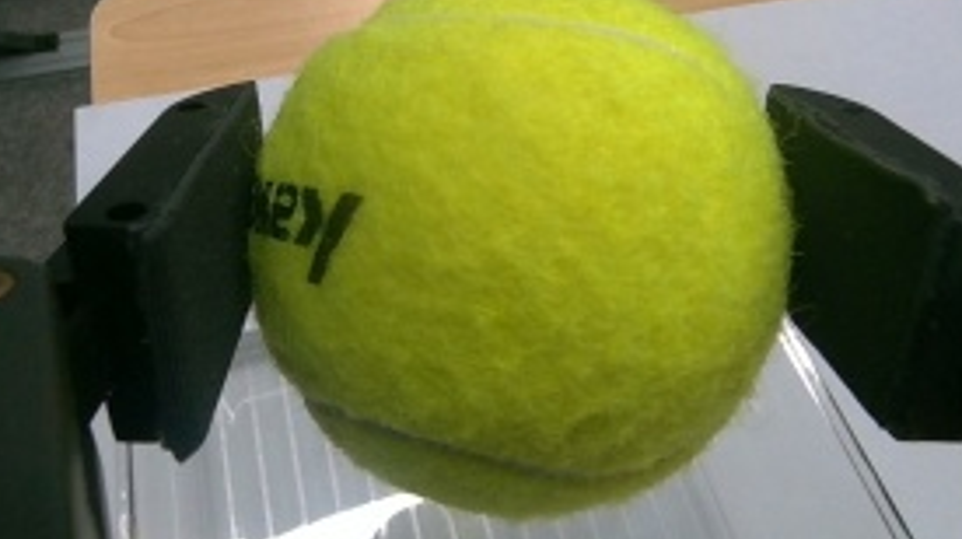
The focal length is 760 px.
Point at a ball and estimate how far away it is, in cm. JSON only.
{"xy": [515, 239], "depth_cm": 7.9}
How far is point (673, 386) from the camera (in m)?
0.08
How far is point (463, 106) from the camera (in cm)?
8.1
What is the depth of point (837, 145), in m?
0.09
